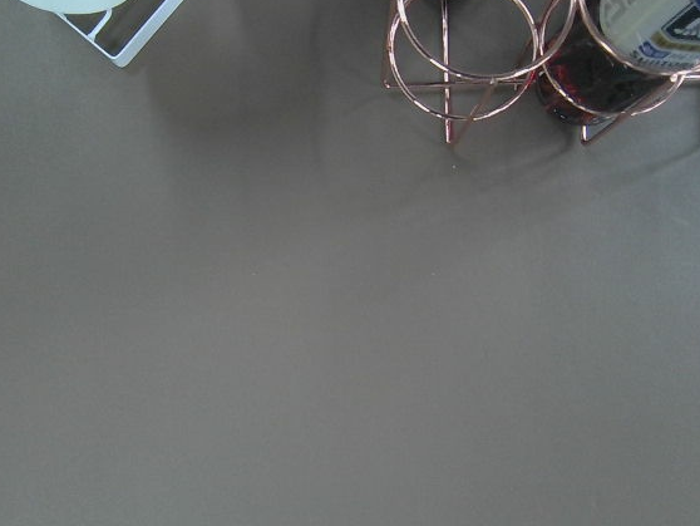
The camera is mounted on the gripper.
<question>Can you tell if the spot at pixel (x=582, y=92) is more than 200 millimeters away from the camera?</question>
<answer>yes</answer>
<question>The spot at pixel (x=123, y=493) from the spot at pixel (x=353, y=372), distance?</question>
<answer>about 171 millimeters</answer>
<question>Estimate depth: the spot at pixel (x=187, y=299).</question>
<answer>about 390 millimeters</answer>
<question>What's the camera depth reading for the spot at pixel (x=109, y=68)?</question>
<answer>about 406 millimeters</answer>
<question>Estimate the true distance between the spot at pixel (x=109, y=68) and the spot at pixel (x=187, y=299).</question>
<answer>about 173 millimeters</answer>
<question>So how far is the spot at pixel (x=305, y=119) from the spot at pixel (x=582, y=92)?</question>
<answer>about 175 millimeters</answer>
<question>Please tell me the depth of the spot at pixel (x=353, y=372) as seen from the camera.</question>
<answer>about 385 millimeters</answer>
